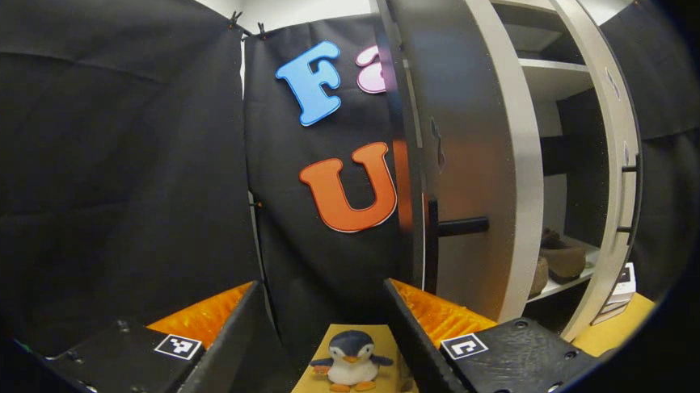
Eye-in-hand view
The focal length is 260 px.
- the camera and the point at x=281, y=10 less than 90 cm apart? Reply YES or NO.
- NO
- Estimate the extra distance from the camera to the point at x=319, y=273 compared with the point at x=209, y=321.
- 88.5 cm
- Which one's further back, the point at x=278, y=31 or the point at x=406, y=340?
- The point at x=278, y=31
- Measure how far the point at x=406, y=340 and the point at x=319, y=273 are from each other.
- 93.0 cm
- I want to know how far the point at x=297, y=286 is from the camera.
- 97.8 cm
